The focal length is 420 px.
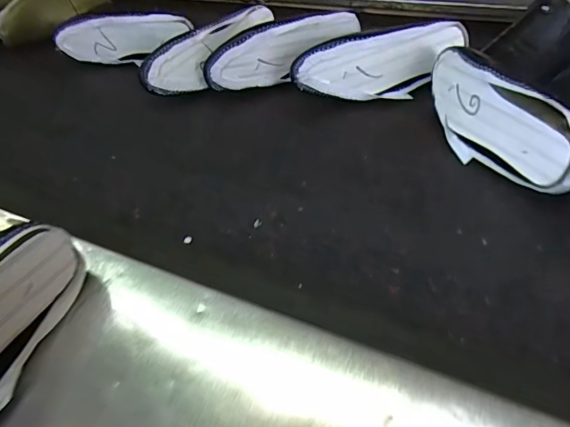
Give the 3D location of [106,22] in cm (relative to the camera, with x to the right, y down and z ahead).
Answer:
(-31.9, -34.2, 74.7)

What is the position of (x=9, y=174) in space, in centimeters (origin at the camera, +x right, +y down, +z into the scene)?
(-40.7, -5.8, 61.5)

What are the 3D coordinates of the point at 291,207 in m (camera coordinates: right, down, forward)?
(0.007, -0.007, 0.487)

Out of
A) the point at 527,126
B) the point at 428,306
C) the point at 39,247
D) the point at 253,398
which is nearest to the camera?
the point at 253,398

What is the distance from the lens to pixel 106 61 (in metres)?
0.795

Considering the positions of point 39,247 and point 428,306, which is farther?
point 428,306

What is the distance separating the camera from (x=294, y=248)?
44.6 cm

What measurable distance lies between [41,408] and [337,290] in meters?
0.262

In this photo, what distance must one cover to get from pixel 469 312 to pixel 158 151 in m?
0.472

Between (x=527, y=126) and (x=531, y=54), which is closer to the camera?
(x=527, y=126)

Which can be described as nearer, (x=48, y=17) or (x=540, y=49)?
(x=540, y=49)

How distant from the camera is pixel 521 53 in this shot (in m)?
0.587

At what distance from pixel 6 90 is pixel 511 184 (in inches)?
38.26

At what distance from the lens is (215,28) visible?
681mm

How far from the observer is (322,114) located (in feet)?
2.005

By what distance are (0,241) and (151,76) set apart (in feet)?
1.294

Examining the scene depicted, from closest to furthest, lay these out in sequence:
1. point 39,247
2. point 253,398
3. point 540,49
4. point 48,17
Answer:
point 253,398
point 39,247
point 540,49
point 48,17

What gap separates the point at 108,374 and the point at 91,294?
8.7cm

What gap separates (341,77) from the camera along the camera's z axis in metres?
0.602

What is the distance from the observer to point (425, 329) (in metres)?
0.360

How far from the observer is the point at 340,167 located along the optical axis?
1.733 feet

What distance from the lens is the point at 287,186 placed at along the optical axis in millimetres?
512

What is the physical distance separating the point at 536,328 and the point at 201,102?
1.804ft
